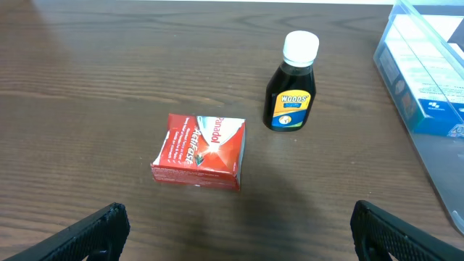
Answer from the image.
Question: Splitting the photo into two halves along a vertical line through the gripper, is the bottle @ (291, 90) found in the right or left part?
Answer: Right

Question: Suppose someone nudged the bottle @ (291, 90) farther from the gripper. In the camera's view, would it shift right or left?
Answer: Right

